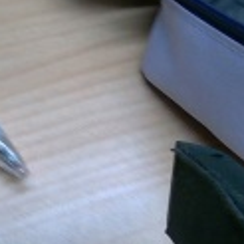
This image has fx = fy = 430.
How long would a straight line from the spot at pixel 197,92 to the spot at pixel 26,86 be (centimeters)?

6.8 cm.

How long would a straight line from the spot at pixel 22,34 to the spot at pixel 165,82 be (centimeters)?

7.1 cm.

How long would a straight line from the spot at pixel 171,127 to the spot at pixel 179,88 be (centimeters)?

1.7 cm.

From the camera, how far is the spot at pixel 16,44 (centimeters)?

19.6 cm.

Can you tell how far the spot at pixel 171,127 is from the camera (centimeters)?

18.2 cm.

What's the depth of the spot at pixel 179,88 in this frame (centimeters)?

17.7 cm.

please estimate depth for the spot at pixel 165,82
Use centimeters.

18.3 cm.

